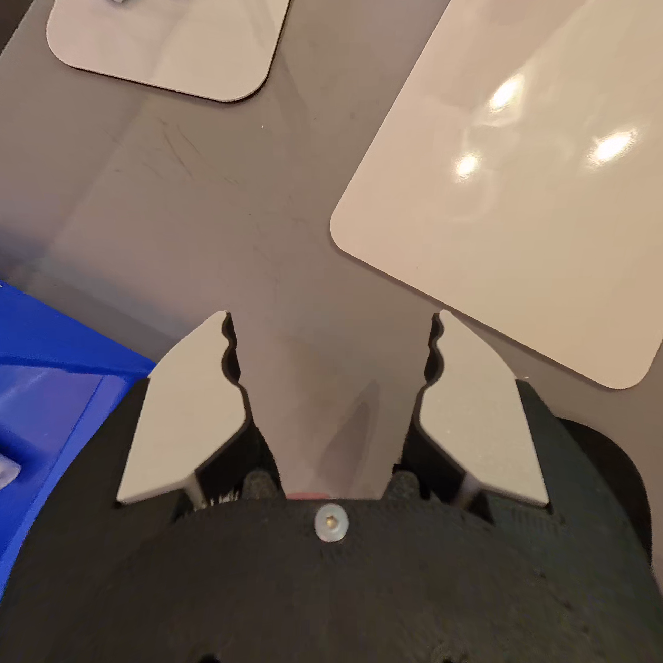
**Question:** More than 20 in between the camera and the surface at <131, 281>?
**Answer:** No

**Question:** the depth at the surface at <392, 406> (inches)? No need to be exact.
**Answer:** Estimated at 7 in.

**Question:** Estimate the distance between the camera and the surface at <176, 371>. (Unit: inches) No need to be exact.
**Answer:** It's 3 in away.

